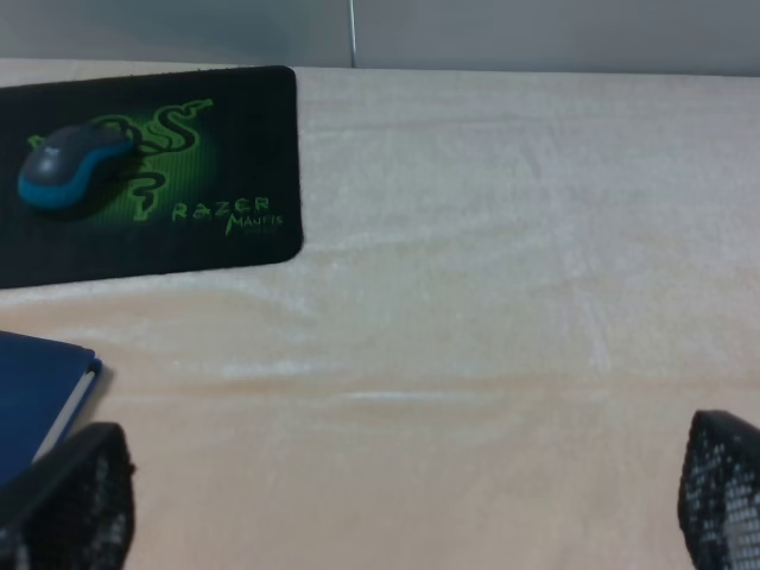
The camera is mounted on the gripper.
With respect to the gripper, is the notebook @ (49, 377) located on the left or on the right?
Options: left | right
left
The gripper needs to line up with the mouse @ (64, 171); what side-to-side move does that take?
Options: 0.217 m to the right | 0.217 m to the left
0.217 m to the left
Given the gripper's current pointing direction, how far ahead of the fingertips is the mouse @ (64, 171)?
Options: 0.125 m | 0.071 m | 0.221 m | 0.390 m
0.390 m
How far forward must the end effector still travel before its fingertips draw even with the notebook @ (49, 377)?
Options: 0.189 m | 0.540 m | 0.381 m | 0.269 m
0.269 m
